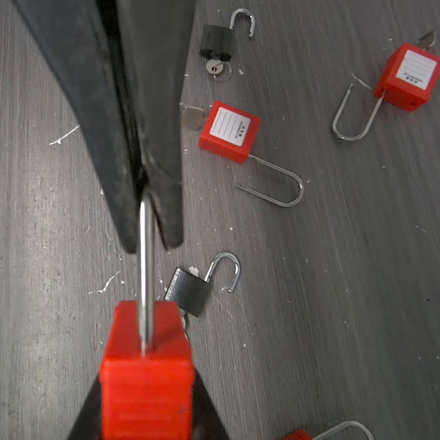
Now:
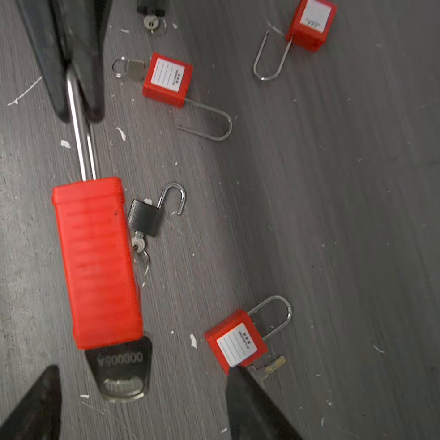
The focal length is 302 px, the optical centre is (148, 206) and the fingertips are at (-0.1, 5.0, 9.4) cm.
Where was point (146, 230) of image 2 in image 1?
[188, 307]
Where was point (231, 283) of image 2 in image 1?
[291, 390]
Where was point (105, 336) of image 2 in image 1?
out of view
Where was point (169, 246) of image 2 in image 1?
[215, 330]
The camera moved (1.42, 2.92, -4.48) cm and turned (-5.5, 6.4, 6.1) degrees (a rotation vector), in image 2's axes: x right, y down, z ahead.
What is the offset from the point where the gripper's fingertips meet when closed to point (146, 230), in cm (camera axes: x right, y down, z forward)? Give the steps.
Same point in image 1: (188, 307)
Lens distortion: small, but non-square pixels can throw off triangulation
Estimated depth ≈ 30.0 cm
Right of the camera ≈ -0.2 cm
Down from the camera ≈ 2.2 cm
Offset = (right, down, depth) − fingertips = (-0.2, 2.2, 30.0) − (-0.1, 5.0, 9.4) = (-0.1, -2.8, 20.6) cm
Would the fingertips close on that exact spot? no
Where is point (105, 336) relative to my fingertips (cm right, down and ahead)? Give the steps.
Same point in image 1: out of view, so can't triangulate
Estimated depth ≈ 8.5 cm
Right of the camera ≈ -1.2 cm
Down from the camera ≈ 3.4 cm
Offset = (right, down, depth) − fingertips = (-1.2, 3.4, 8.5) − (-0.1, 5.0, 9.4) = (-1.1, -1.6, -0.9) cm
Would the fingertips close on that exact spot? no
